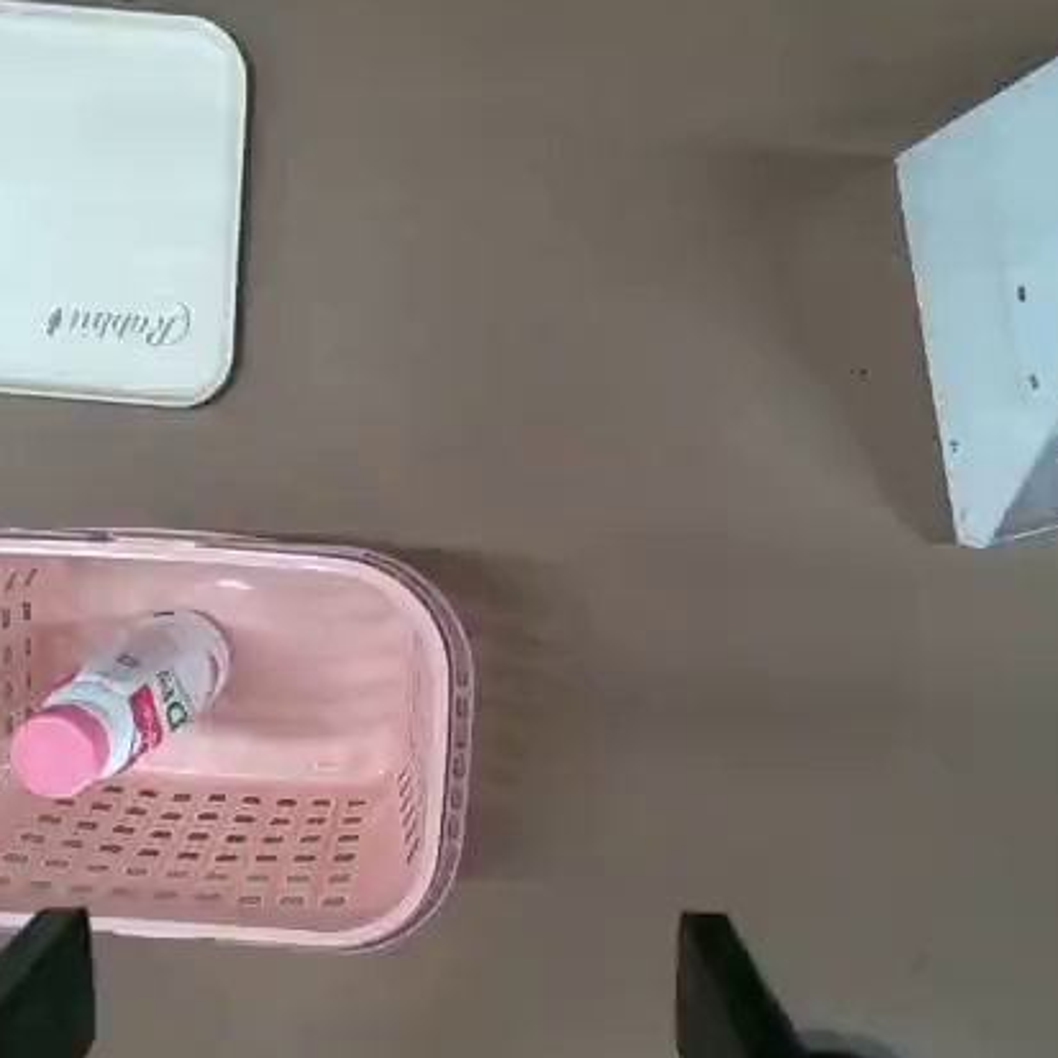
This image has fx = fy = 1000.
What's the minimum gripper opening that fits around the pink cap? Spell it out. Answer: Forty-one millimetres
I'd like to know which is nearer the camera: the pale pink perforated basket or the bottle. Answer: The bottle
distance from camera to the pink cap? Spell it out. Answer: Four hundred thirty-two millimetres
